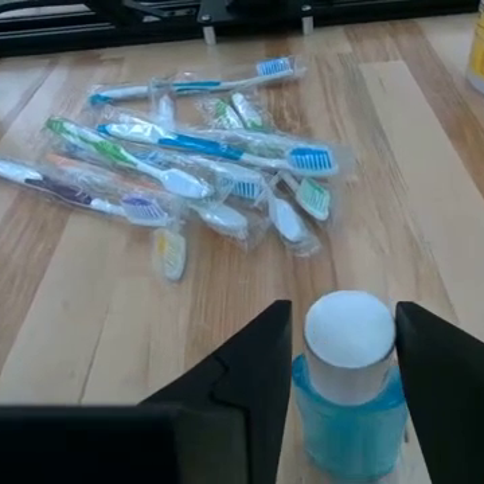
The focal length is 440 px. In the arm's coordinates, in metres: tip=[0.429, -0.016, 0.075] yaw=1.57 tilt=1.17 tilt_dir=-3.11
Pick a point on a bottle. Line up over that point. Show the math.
Bottle: at (347, 352)
Spot straight below the gripper: (344, 318)
Gap right in the picture ≈ 0.000 m
Gap up in the picture ≈ -0.008 m
Picture right, in the arm's axes = (cos(yaw), sin(yaw)) = (cos(1.57), sin(1.57)) = (0.001, 1.000)
Picture up, in the arm's axes = (-sin(yaw), cos(yaw)) = (-1.000, 0.001)
Move = gap right × picture right + gap up × picture up = 0.000 × (0.001, 1.000) + (-0.008) × (-1.000, 0.001) = (0.008, 0.000) m
Target = tip + move = (0.429, -0.016) + (0.008, 0.000) = (0.437, -0.016) m
Length of the move = √(0.008² + 0.000²) = 0.008 m
Lined up before the move (within 0.02 m)? 0.008 < 0.02, so yes
